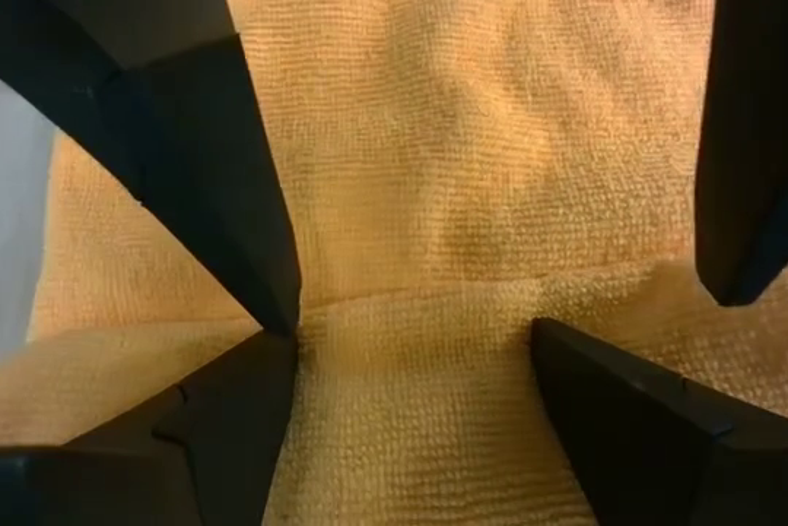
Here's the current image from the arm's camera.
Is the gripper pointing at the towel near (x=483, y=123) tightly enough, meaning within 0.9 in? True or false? False
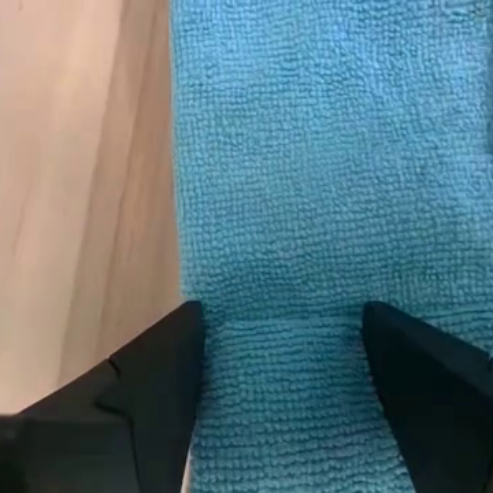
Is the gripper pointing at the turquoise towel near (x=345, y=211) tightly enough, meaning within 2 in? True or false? True
